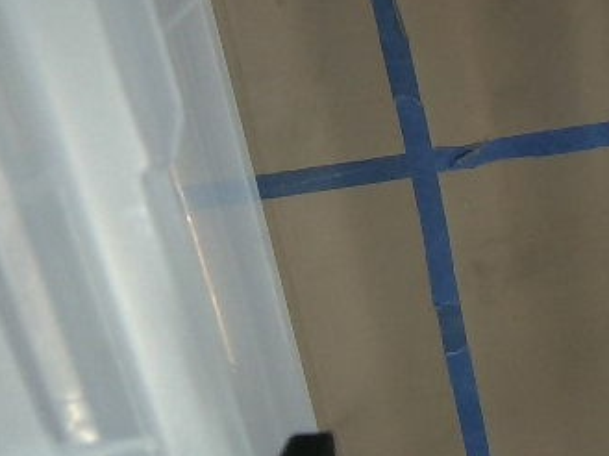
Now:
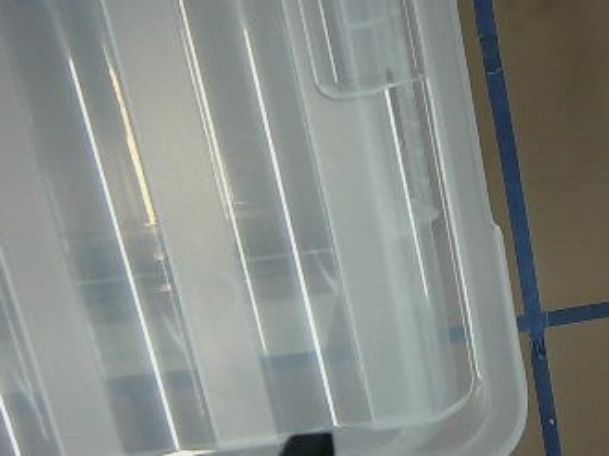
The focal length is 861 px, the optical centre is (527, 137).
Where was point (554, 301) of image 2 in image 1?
out of view
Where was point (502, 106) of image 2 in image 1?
[468, 392]
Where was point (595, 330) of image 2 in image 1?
out of view
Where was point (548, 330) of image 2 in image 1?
out of view
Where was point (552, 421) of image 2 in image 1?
out of view
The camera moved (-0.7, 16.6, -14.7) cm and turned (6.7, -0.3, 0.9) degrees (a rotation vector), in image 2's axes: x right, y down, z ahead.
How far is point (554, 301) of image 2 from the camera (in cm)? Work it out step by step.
In image 1: out of view, so can't triangulate
Depth: about 52.0 cm
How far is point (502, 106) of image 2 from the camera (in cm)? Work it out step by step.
In image 1: (468, 392)
Lens distortion: small
Without the rotation = (468, 392) rotated by (-6.7, 0.3, -0.9) degrees = (475, 507)
Parallax in y = 507 - 106 = 401 px
Pixels from centre = 507 - 137 = 370 px
Depth = (focal length * move down - pixels from centre * move ahead) / parallax = (861 * 16.6 - 370 * (-14.7)) / 401 = (14292.6 - (-5439)) / 401 = 19731.6 / 401 = 49.2 cm
